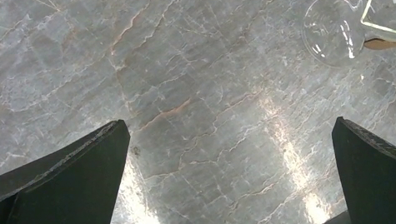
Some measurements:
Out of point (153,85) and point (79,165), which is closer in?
Point (79,165) is nearer the lens.
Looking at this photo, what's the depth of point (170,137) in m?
0.372 m, roughly.
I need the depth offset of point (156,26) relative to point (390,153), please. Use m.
By about 0.271 m.
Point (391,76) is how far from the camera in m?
0.398 m.
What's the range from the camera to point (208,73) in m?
Roughly 0.375 m from the viewpoint.
